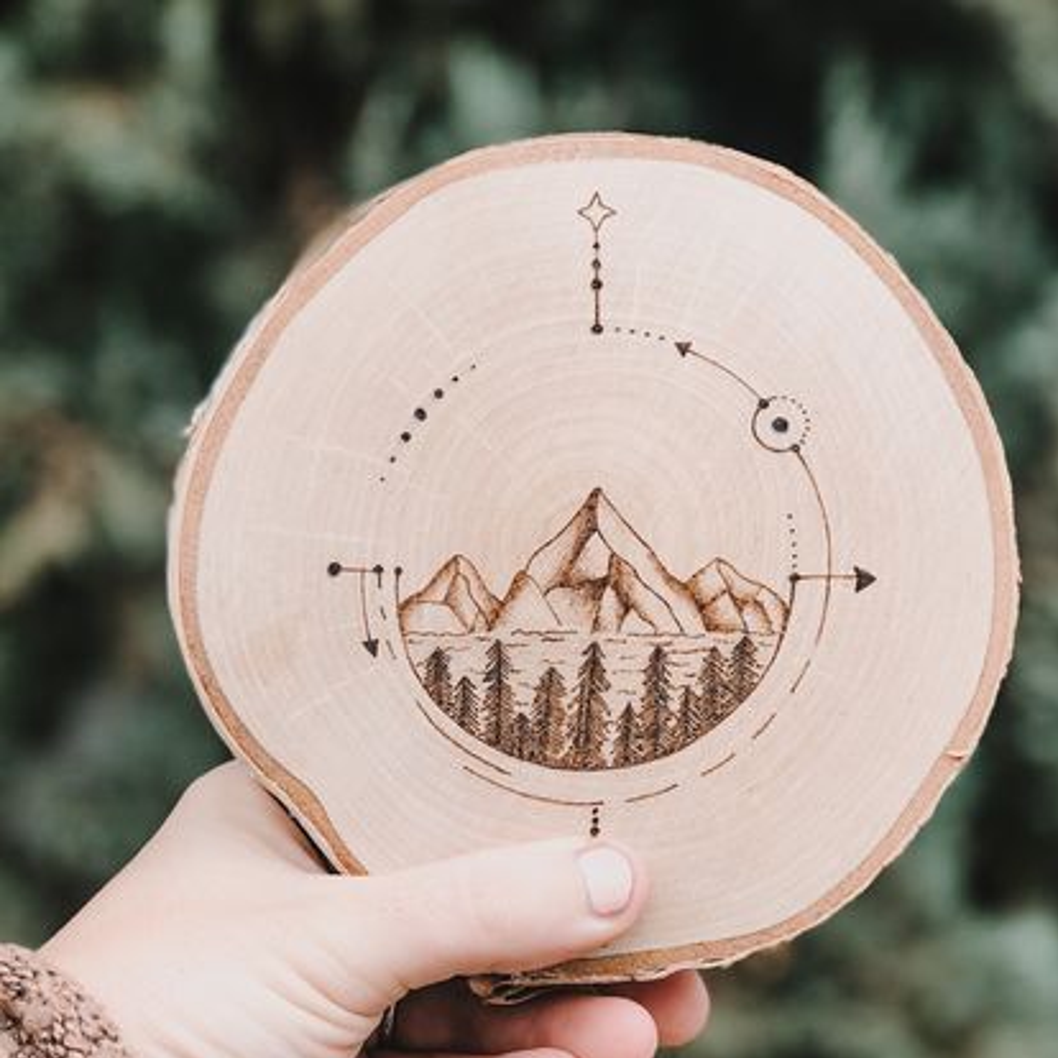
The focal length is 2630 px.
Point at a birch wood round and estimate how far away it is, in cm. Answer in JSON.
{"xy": [599, 540], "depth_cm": 51.3}
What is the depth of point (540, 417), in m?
0.51
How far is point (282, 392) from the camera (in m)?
0.51
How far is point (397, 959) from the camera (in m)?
0.50
